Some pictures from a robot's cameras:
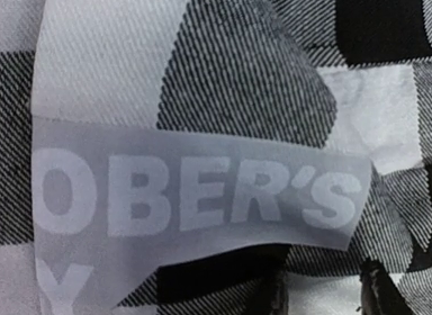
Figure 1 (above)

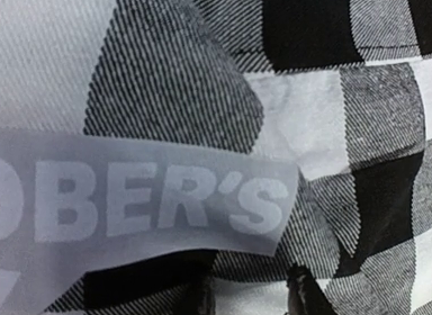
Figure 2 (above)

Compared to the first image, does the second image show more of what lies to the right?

yes

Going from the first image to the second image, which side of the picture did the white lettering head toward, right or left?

left

